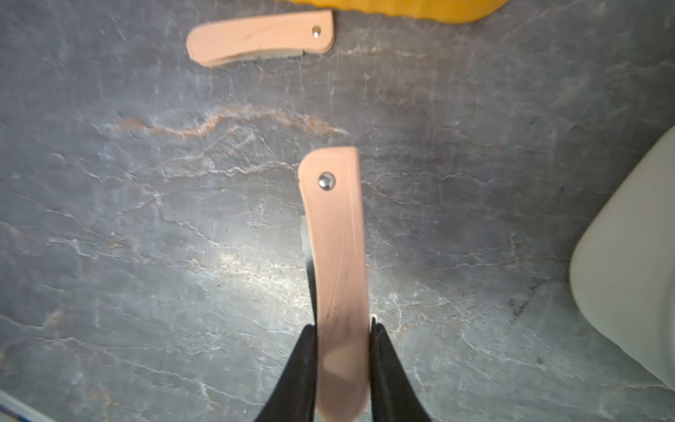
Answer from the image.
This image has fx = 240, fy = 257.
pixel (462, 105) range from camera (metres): 0.15
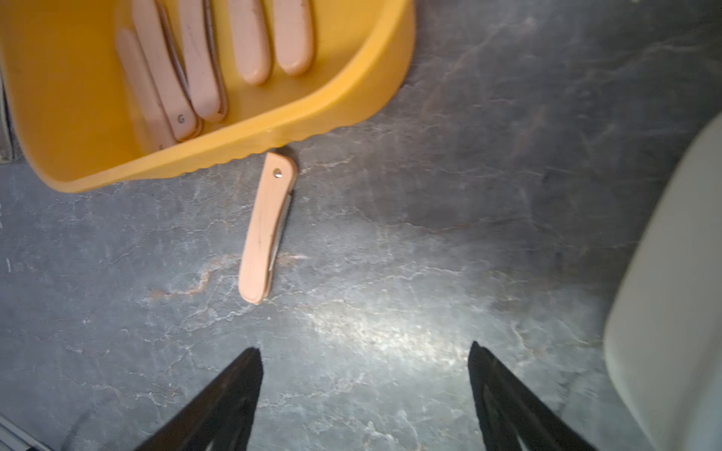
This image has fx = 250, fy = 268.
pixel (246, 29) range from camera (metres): 0.16
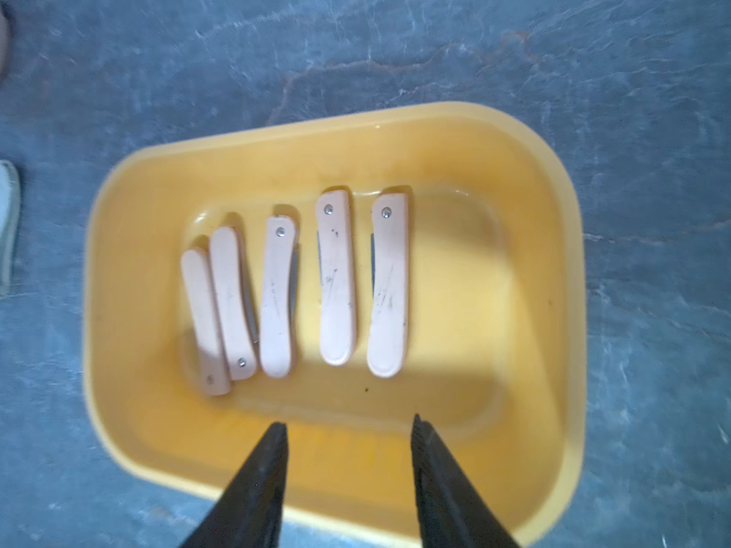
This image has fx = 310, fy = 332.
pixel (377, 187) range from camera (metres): 0.19
